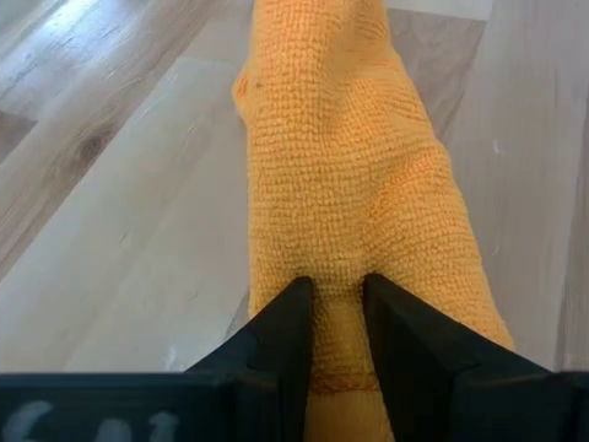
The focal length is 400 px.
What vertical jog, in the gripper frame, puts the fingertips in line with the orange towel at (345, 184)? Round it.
up 0.03 metres
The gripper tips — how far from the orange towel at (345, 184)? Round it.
0.03 metres
